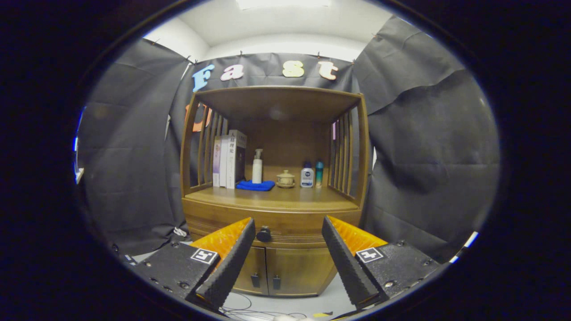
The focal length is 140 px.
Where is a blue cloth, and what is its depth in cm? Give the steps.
Position in the image: (244, 185)
Edge pixels: (236, 185), (273, 186)
Apparent size = sqrt((273 - 236)^2 + (186 - 185)^2) = 37 px
Real size: about 15.5 cm
Depth = focal length * real size / apparent size = 140 * 15.5 / 37 = 58.6 cm
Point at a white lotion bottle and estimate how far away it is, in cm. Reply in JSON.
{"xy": [256, 166], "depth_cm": 65.1}
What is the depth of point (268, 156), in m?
0.700
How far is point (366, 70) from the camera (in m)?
0.842
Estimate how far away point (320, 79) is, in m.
1.034
